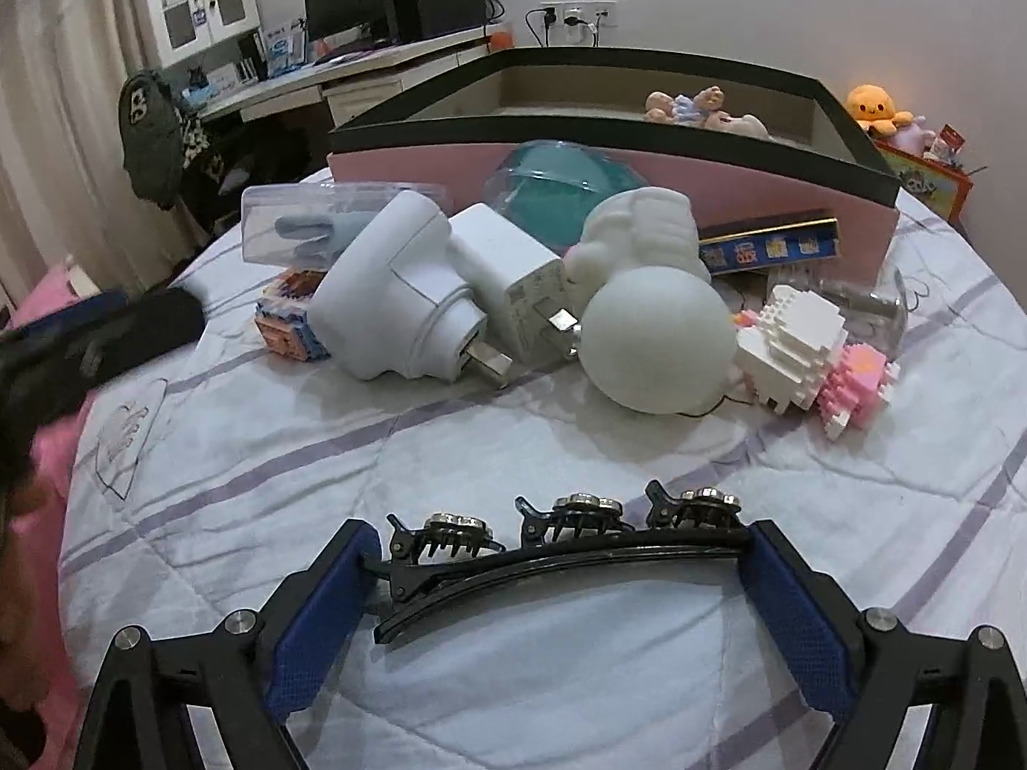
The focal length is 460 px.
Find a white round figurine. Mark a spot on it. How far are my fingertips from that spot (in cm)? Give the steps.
Where the fingertips would meet: at (560, 526), depth ~ 12.9 cm
White round figurine: at (658, 334), depth ~ 11.9 cm
Forward = object depth - fingertip depth = 11.9 - 12.9 = -1.0 cm
Right of the fingertips ~ 2.6 cm
Down from the fingertips ~ -5.4 cm
Straight-line distance = sqrt(forward**2 + right**2 + down**2) = sqrt((-1.0)**2 + 2.6**2 + (-5.4)**2) = 6.1 cm
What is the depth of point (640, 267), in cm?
12.9
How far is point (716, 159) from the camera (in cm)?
15.3
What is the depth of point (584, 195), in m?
0.159
